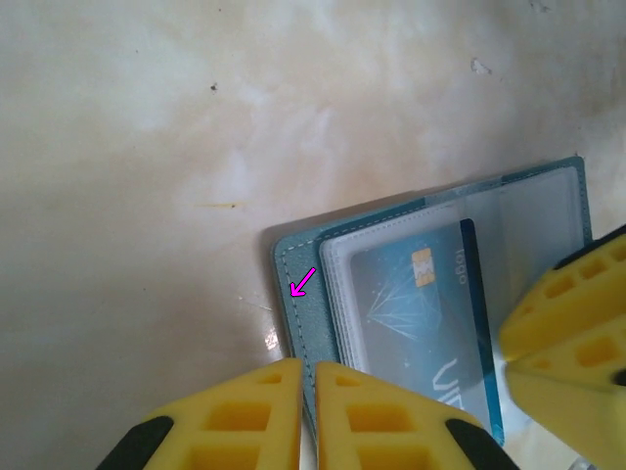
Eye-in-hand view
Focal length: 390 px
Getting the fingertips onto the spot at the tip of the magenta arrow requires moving 0.4 cm to the left, 1.5 cm up and 1.5 cm forward.
